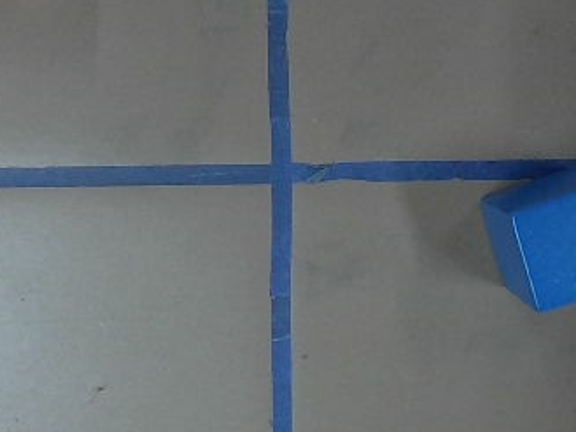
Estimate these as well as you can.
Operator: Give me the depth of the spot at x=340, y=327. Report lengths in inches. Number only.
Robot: 16.2
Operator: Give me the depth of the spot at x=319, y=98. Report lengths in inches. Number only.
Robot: 15.6
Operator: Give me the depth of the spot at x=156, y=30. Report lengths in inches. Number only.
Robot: 15.2
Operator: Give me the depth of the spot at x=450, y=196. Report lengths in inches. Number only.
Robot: 15.9
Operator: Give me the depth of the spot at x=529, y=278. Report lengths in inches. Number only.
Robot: 14.1
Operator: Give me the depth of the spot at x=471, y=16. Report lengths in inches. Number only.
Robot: 15.5
